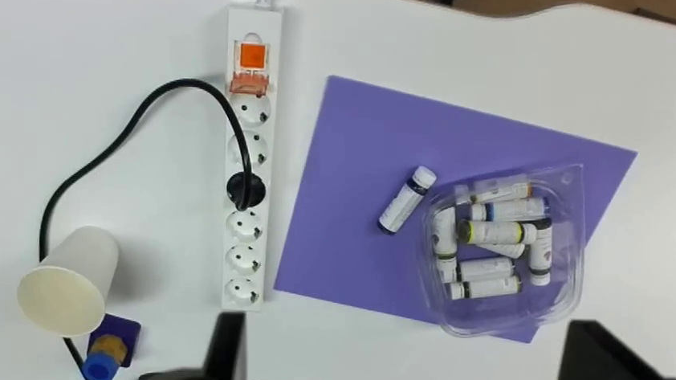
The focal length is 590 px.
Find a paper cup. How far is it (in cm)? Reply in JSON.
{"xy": [63, 290], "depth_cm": 56.8}
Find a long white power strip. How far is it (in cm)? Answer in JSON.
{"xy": [256, 21], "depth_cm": 50.9}
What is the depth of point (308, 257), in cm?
68.3
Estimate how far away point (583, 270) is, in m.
0.683
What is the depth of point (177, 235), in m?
0.667
